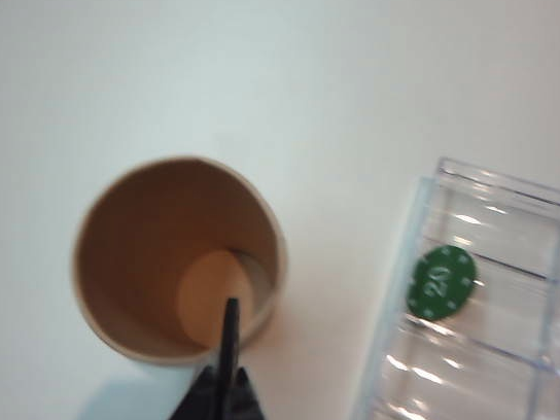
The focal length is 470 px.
What width must the gripper clear to close on the green chip at (x=445, y=273)? Answer in centimetres. A rough figure will do. Leave out the unit.
3
